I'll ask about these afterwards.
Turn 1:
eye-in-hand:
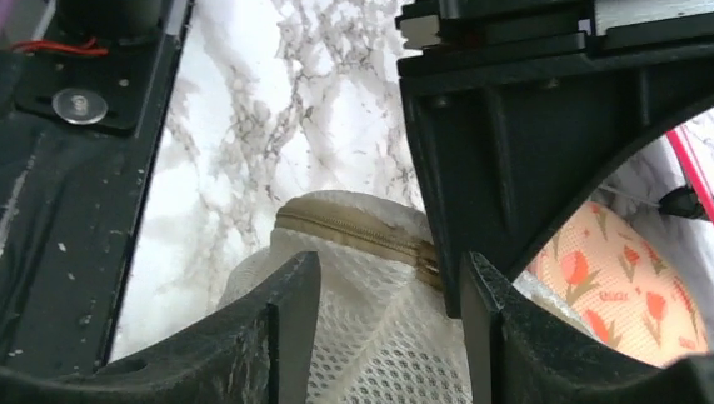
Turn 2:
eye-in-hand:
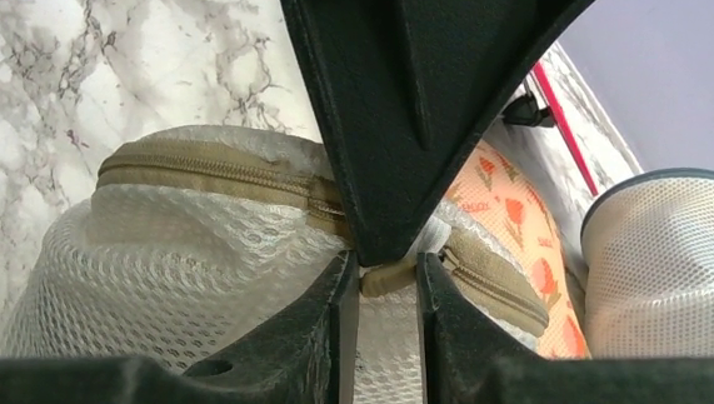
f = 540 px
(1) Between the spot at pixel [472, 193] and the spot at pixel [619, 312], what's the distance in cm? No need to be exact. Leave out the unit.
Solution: 13
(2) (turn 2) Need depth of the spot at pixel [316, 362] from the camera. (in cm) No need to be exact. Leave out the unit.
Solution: 8
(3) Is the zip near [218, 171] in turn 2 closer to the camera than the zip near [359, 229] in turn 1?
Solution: yes
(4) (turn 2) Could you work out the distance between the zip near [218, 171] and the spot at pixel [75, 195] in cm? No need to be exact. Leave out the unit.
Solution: 19
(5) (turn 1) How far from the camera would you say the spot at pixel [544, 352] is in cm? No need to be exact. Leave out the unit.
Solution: 8
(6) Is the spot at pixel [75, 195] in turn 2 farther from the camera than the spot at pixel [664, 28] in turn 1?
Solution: yes
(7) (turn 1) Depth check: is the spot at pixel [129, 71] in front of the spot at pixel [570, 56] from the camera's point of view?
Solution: no
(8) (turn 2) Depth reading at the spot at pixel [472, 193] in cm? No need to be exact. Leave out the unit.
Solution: 38
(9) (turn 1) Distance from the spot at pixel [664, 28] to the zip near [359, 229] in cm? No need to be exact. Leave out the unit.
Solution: 11
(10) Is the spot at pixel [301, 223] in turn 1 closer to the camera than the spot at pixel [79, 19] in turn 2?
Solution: yes
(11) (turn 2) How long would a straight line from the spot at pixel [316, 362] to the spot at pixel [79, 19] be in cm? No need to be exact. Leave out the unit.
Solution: 36
